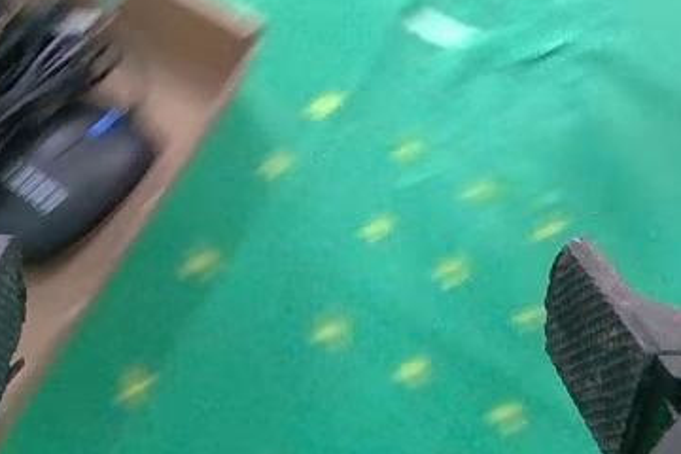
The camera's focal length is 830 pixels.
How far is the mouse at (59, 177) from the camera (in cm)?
36.3
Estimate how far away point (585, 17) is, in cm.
56.7
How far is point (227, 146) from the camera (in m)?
0.446
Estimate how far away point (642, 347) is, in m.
0.120
